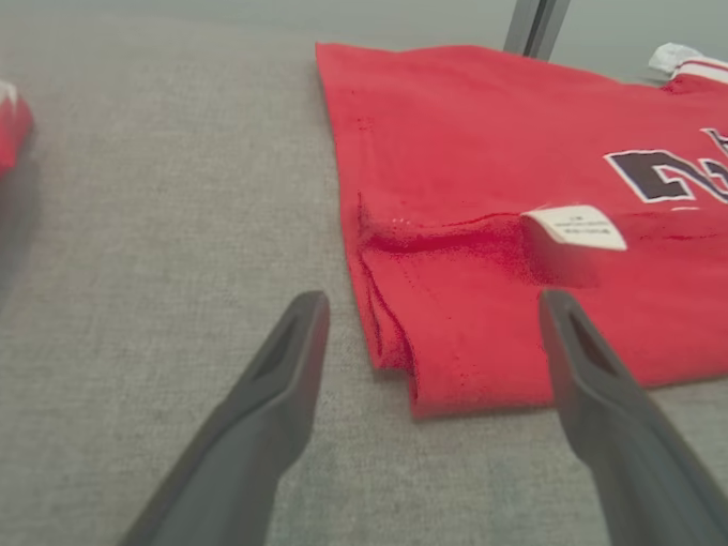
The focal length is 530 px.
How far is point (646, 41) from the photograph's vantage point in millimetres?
625

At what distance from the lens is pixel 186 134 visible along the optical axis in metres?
0.23

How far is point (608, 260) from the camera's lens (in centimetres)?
18.5

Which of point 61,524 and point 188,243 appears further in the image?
point 188,243

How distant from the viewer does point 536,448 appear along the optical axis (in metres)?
0.14

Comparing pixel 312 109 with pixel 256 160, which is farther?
pixel 312 109

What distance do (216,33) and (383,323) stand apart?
257 mm

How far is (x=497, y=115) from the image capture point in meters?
0.26

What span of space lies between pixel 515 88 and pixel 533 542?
0.752 feet

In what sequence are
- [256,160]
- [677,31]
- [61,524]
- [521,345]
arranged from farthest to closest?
[677,31] → [256,160] → [521,345] → [61,524]

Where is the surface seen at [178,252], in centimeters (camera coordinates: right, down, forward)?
(-5.9, -0.7, 17.9)

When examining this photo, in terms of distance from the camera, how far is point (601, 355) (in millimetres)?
81

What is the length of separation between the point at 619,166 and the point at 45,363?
0.23m

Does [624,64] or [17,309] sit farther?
[624,64]

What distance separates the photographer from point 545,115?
0.870ft

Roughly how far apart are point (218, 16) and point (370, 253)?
1.760ft

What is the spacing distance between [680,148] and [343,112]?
175 millimetres

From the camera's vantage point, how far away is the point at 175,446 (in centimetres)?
13.8

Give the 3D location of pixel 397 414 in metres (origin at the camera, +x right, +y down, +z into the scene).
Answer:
(0.009, 0.038, 0.147)

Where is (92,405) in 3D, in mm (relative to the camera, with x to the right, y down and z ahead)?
(-66, 32, 143)

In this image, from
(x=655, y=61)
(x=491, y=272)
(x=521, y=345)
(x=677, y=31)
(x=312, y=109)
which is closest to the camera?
(x=521, y=345)

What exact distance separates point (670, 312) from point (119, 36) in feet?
1.02

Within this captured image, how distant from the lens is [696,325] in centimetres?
16.6
